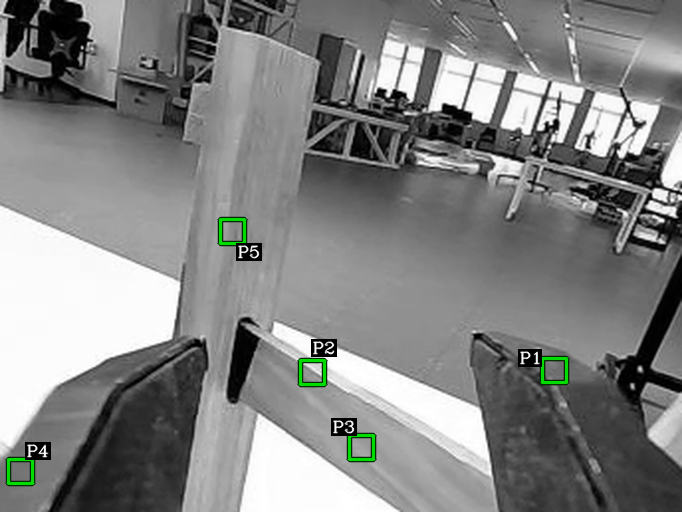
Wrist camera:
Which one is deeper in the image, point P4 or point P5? point P5
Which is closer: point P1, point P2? point P1
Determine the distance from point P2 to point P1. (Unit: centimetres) ~10.9 cm
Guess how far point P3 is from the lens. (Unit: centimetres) ~17.2 cm
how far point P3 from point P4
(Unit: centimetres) ~12.4 cm
